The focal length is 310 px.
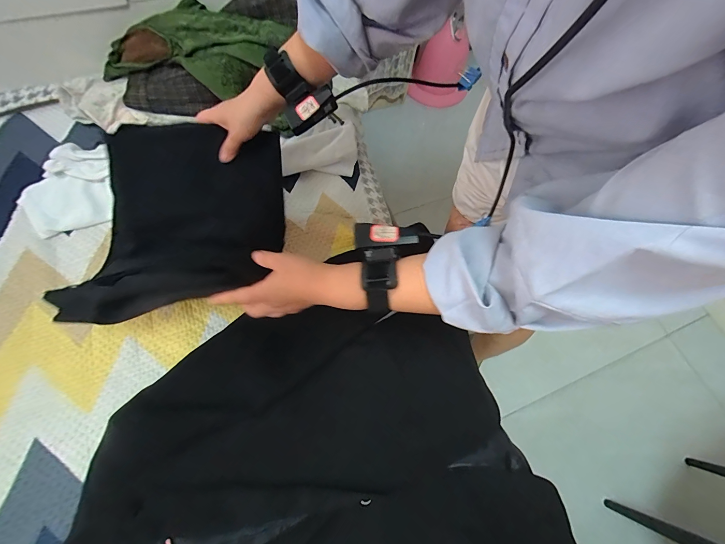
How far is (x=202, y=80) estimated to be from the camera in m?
0.612

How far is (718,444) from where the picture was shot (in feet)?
3.486

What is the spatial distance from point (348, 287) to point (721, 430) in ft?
5.216

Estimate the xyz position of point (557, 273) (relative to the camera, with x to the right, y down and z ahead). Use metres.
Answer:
(0.120, 0.001, 0.192)

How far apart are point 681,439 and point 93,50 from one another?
6.929 feet

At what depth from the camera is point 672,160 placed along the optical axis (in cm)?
15.9

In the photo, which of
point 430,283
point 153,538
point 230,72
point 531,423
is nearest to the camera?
point 430,283

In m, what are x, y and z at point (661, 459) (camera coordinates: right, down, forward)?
(1.006, 0.632, 1.053)

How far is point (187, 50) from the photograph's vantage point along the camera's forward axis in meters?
0.625

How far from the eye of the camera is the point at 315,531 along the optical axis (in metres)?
0.458

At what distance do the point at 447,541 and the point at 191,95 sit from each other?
91.4 centimetres

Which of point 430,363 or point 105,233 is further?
point 105,233

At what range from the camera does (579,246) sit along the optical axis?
18.2 centimetres

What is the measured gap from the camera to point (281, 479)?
0.480 m

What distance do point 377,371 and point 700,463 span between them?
126.8 centimetres

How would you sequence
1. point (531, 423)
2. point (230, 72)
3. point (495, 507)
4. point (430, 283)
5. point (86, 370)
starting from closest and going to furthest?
point (430, 283) < point (495, 507) < point (86, 370) < point (230, 72) < point (531, 423)

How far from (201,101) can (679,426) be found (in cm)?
179.8

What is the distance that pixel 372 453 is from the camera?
1.681 ft

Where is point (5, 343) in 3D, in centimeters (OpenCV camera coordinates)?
(-63.6, 12.8, 55.7)

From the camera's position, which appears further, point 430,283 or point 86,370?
point 86,370

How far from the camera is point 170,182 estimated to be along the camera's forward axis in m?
0.474

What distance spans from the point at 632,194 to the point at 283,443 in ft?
1.720

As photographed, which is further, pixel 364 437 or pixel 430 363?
pixel 430 363
